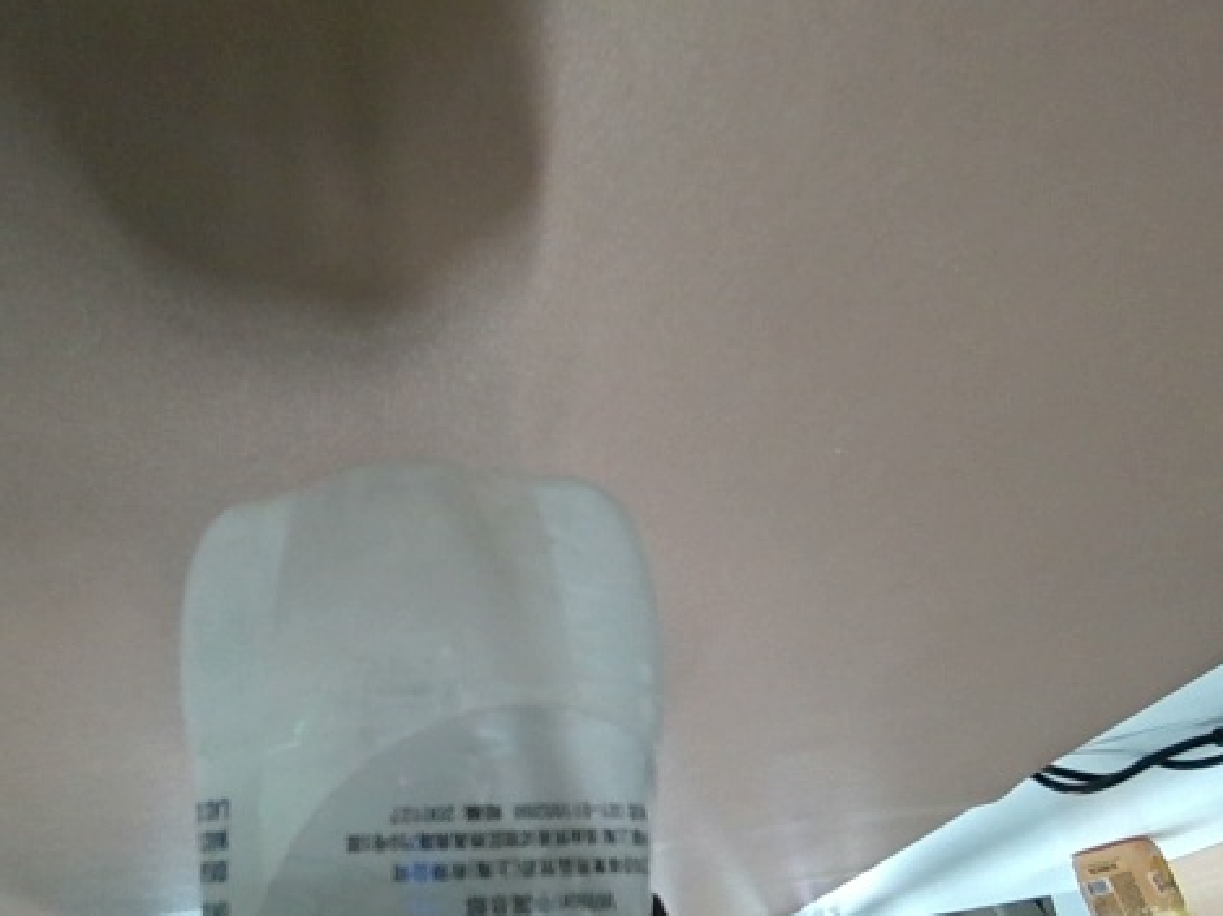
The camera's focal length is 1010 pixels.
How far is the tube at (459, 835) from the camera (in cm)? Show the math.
Physical size ≈ 5.1 cm
Endpoints: (196, 835), (649, 835)
Size in pixels = 649 - 196 = 453 px
Distance = focal length * physical size / size in pixels = 1010 * 5.1 / 453 = 11.4 cm
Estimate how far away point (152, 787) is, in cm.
38.3
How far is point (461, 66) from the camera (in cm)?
14.2
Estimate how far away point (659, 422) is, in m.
0.228
